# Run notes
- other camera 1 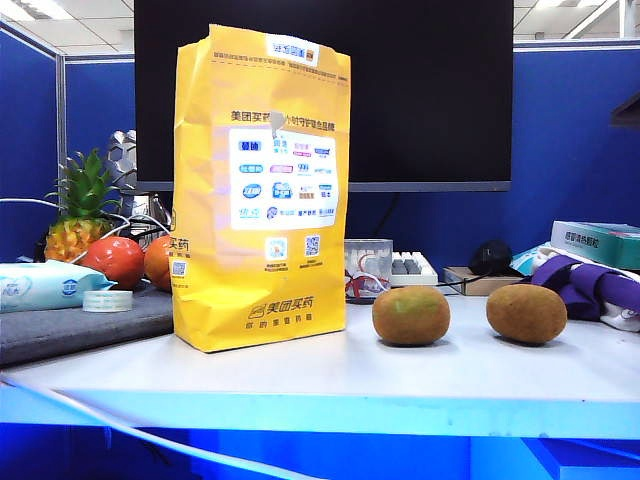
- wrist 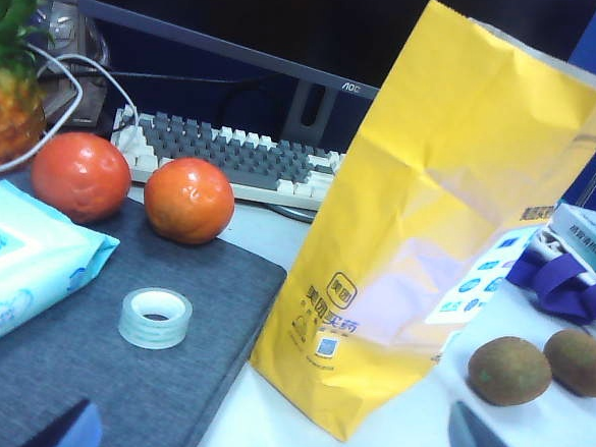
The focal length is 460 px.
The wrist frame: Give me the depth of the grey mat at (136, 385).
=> 29.1cm
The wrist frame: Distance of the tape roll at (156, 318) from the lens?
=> 33.8cm
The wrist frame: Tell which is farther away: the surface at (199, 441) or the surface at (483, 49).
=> the surface at (199, 441)
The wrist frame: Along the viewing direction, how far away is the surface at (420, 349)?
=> 30.8cm
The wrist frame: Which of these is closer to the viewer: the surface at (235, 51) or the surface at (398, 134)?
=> the surface at (398, 134)
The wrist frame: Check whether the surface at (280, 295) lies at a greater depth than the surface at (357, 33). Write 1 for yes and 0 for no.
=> 0
